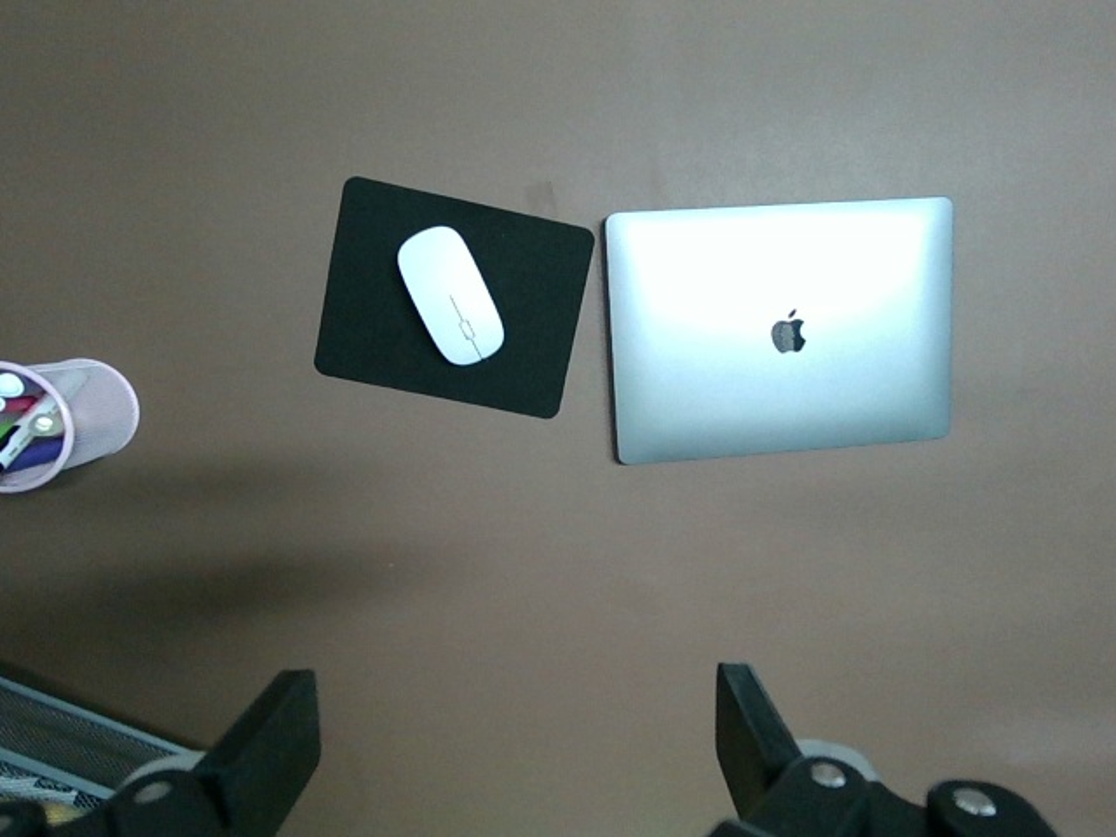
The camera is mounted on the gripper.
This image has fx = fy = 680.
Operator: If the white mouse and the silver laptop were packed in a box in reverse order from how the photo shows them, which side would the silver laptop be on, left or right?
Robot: left
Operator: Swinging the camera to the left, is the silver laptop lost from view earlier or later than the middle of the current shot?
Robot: earlier
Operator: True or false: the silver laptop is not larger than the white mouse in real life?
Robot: false
